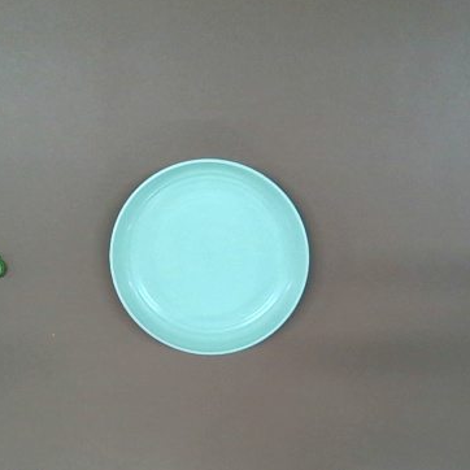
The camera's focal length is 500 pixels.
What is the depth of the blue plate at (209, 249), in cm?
50.0
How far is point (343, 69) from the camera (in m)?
0.471
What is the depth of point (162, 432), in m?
0.582
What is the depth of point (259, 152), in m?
0.494
